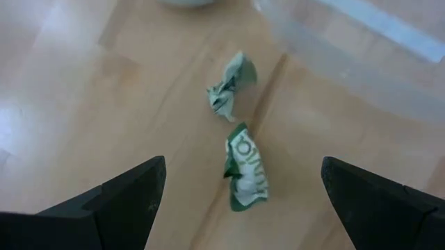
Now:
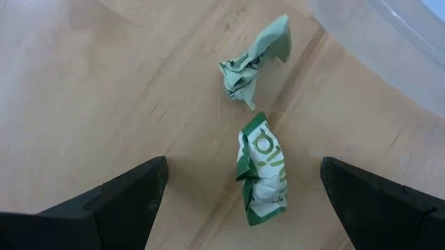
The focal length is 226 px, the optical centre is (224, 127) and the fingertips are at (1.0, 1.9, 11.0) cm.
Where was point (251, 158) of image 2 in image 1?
[234, 159]
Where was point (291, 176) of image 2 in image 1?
[273, 171]
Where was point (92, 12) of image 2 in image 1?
[117, 63]
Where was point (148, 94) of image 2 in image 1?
[157, 117]
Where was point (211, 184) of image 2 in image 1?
[207, 182]
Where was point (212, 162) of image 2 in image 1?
[207, 164]
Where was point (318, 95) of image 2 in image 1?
[287, 106]
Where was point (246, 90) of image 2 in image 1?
[225, 107]
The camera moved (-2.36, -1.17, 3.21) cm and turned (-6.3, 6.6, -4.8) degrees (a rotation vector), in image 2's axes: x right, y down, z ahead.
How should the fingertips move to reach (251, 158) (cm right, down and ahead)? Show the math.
Match in image 1: (234, 159)
Lens distortion: small
Corrected for the turn = (234, 159) rotated by (6.3, -6.6, 4.8) degrees = (206, 134)
Parallax in x = 206 - 251 = -45 px
Pixels from centre = 206 - 224 = -18 px
Depth = (focal length · move right - pixels from centre · move ahead) / parallax = (226 · (-2.36) - (-18) · 3.21) / (-45) = (-533.36 - (-57.78)) / (-45) = -475.58 / (-45) = 10.6 cm
Right of the camera = (x - centre x) · depth / focal length = (251 - 224) · 10.6 / 226 = 1.3 cm
Down from the camera = (y - centre y) · depth / focal length = (158 - 127) · 10.6 / 226 = 1.5 cm
From the fingertips = (right, down, depth) - fingertips = (1.3, 1.5, 10.6) - (1.0, 1.9, 11.0) = (0.3, -0.4, -0.4) cm
Between the fingers? yes
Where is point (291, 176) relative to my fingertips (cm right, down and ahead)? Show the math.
Match in image 1: (273, 171)
Lens distortion: small
Corrected for the turn = (273, 171) rotated by (6.3, -6.6, 4.8) degrees = (243, 148)
Parallax in x = 243 - 291 = -48 px
Pixels from centre = 243 - 224 = 19 px
Depth = (focal length · move right - pixels from centre · move ahead) / parallax = (226 · (-2.36) - 19 · 3.21) / (-48) = (-533.36 - 60.99) / (-48) = -594.35 / (-48) = 12.4 cm
Right of the camera = (x - centre x) · depth / focal length = (291 - 224) · 12.4 / 226 = 3.7 cm
Down from the camera = (y - centre y) · depth / focal length = (176 - 127) · 12.4 / 226 = 2.7 cm
From the fingertips = (right, down, depth) - fingertips = (3.7, 2.7, 12.4) - (1.0, 1.9, 11.0) = (2.7, 0.8, 1.4) cm
Between the fingers? maybe
